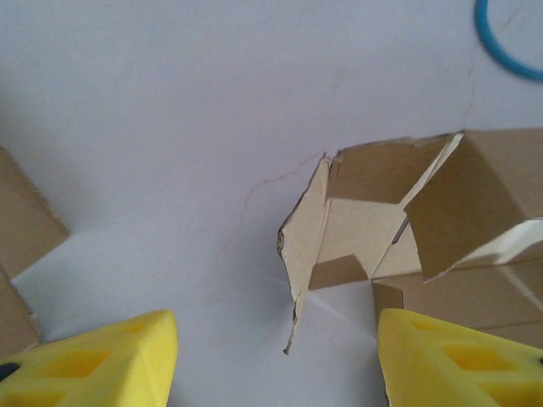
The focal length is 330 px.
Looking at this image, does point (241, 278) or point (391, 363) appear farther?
point (241, 278)

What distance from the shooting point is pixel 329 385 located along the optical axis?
0.814 feet

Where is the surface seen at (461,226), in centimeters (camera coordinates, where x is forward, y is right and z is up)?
(13.4, 7.7, -1.0)

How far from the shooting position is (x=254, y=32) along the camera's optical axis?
280mm

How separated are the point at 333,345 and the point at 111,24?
1.025 ft

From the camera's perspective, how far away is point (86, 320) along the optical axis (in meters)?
0.240

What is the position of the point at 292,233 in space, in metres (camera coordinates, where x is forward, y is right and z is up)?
(0.123, 0.007, -0.011)

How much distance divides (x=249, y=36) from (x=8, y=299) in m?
0.268

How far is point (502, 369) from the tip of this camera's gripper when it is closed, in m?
0.052

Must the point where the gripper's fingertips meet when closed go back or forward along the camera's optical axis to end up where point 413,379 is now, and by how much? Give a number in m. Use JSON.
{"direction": "back", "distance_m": 0.022}

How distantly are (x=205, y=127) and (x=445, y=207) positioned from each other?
0.187 metres

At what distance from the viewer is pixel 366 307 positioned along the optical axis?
0.258m

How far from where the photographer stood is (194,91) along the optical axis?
0.883ft

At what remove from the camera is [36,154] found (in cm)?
25.3

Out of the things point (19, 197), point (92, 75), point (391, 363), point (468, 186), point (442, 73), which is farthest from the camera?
point (442, 73)

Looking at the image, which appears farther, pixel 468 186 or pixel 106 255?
pixel 106 255

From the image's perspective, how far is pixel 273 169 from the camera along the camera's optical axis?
0.873 feet

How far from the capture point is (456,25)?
29.6 cm

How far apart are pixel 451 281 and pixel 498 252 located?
0.047 meters

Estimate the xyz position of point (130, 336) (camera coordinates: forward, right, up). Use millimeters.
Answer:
(76, -32, -30)

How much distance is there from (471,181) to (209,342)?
202 millimetres

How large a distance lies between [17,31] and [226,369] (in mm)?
312

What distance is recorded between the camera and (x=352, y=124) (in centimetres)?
27.6

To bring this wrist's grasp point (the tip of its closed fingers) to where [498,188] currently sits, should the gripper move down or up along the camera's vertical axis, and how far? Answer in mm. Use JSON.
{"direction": "up", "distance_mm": 40}

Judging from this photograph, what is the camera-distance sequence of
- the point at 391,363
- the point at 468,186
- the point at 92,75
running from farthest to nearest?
the point at 92,75 → the point at 468,186 → the point at 391,363

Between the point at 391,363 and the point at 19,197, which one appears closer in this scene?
the point at 391,363

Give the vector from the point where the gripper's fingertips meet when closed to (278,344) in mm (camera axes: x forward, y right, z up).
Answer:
(156, 3, -71)
